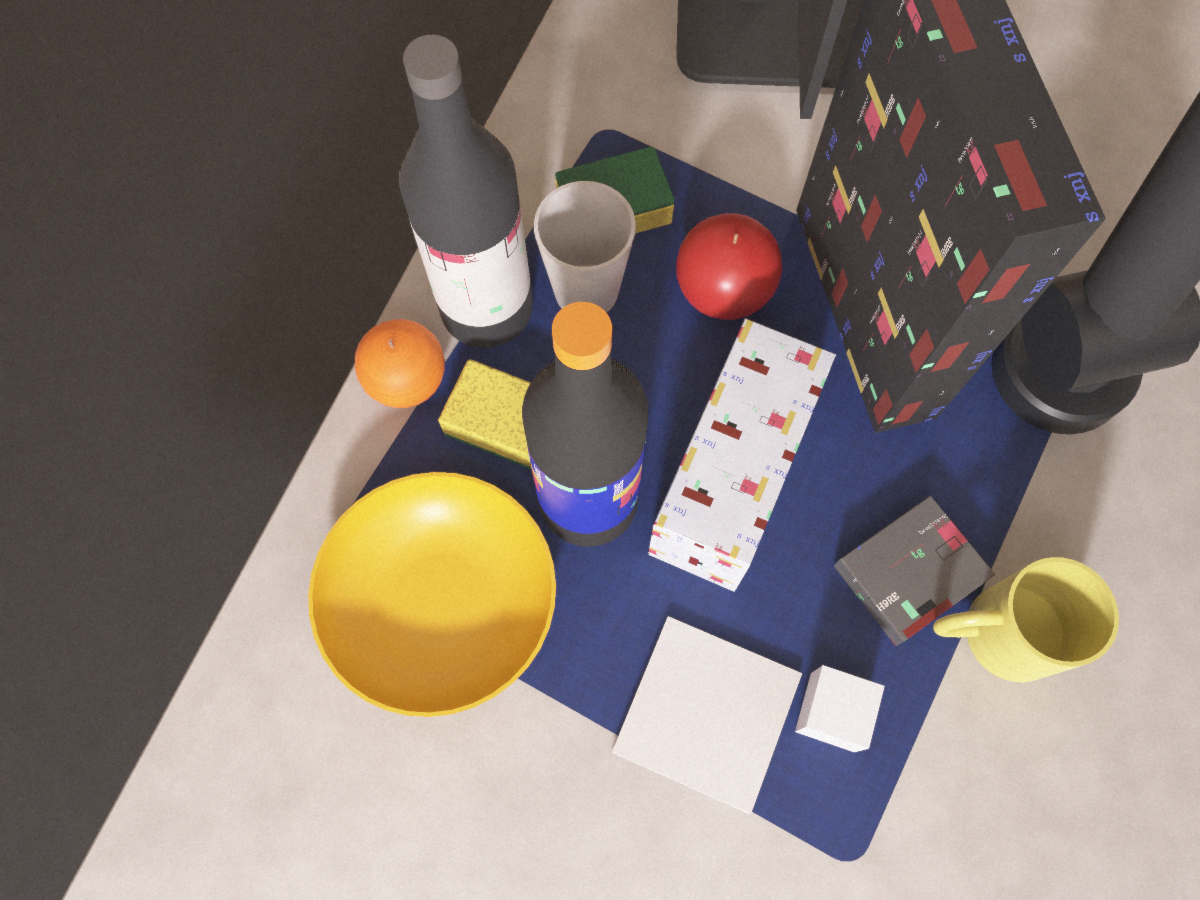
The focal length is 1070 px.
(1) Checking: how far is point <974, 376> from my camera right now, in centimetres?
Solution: 84.9
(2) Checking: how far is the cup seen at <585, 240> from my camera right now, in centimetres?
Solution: 84.9
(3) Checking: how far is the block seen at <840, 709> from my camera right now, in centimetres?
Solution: 72.3
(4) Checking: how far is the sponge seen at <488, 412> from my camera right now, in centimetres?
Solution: 80.5
